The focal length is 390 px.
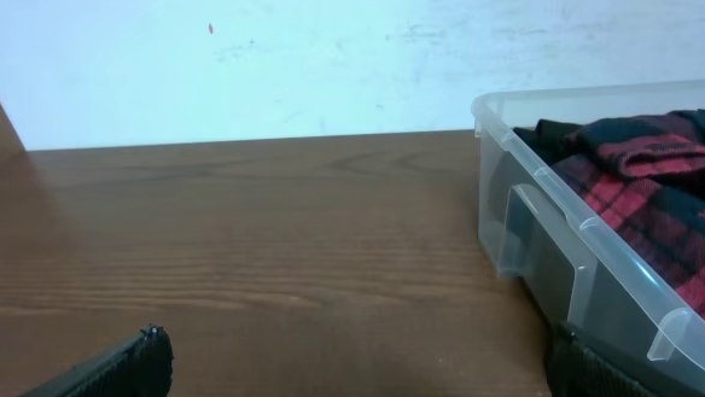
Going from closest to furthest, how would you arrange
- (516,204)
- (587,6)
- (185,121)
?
(516,204) → (587,6) → (185,121)

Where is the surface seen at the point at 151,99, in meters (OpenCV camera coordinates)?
(-0.307, -0.151, 0.595)

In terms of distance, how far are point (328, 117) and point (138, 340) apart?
0.551 meters

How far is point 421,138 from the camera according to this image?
1.989ft

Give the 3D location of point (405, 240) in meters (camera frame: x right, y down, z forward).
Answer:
(0.053, 0.042, 0.394)

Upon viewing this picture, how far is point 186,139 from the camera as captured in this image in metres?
0.629

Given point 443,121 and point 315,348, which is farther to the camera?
point 443,121

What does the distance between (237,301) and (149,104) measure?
16.21 inches

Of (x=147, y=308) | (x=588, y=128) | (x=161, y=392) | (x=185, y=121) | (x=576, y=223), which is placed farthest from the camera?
(x=185, y=121)

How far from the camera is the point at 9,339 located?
0.308 metres

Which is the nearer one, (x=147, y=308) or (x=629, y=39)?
(x=147, y=308)

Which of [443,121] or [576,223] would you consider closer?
[576,223]

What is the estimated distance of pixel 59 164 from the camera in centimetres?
59.2

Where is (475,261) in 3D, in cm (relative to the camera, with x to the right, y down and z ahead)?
(11.3, 5.8, 36.2)

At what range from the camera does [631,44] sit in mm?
556

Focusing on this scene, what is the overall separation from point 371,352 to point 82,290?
27.2 centimetres

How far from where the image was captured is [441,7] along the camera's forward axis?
53.1 cm

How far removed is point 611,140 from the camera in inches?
9.35

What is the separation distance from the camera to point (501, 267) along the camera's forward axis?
0.341m

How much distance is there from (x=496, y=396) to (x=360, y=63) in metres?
0.460

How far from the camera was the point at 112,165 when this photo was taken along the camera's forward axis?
1.897 ft

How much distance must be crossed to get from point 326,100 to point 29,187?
0.432 metres

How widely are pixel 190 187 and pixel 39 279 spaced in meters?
0.190
